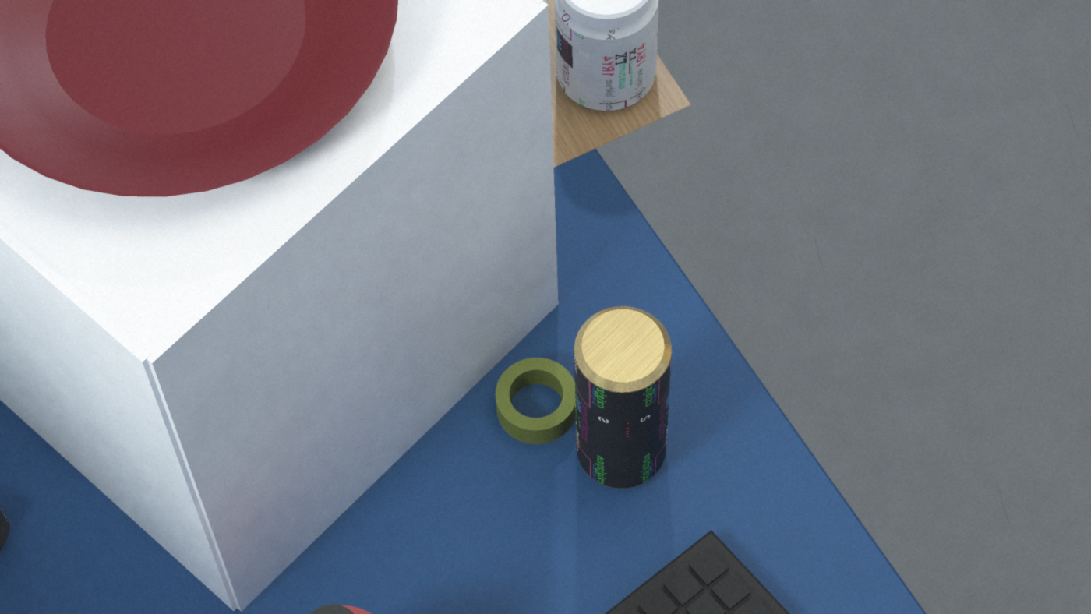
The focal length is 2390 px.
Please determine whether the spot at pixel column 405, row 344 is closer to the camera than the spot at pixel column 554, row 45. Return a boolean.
True

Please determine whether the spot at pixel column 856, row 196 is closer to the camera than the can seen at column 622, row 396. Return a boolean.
False

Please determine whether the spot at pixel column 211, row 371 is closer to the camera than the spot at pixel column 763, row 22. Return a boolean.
True

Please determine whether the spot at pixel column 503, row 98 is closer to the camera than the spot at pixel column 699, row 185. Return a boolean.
True

